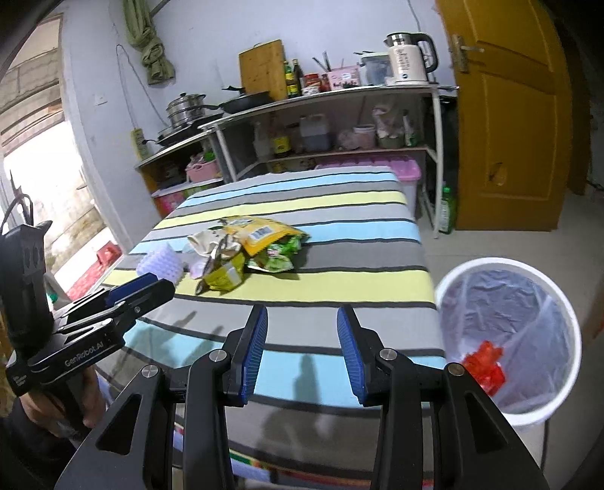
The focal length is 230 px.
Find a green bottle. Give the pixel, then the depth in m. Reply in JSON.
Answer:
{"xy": [447, 211], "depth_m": 0.947}

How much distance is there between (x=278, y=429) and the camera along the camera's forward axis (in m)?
0.131

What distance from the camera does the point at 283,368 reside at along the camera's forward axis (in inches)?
6.89

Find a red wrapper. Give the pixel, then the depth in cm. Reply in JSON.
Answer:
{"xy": [485, 364], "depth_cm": 25.9}

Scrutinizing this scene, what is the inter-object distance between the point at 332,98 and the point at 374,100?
1.321 feet

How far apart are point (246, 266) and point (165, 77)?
1.851 metres

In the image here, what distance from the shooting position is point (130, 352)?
211 millimetres

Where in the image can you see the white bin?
(566, 313)

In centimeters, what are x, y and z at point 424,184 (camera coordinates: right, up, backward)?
(77.4, 43.0, -125.6)

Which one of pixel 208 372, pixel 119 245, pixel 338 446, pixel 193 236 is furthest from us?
pixel 119 245

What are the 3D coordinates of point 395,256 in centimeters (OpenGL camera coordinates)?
(10.9, -0.3, -25.4)

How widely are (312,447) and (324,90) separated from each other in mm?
1327

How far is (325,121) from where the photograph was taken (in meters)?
1.095

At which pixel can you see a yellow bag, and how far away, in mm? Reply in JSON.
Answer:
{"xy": [261, 236], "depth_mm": 268}

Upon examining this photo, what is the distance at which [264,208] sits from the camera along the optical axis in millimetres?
439

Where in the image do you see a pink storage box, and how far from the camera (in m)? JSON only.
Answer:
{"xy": [407, 168], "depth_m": 0.965}

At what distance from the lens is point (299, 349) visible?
0.614 feet

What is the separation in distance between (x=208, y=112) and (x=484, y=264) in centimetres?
155.8

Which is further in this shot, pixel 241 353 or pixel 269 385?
pixel 269 385

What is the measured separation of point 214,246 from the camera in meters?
0.285

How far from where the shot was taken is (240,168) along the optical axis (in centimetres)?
119.7

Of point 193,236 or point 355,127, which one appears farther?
point 355,127
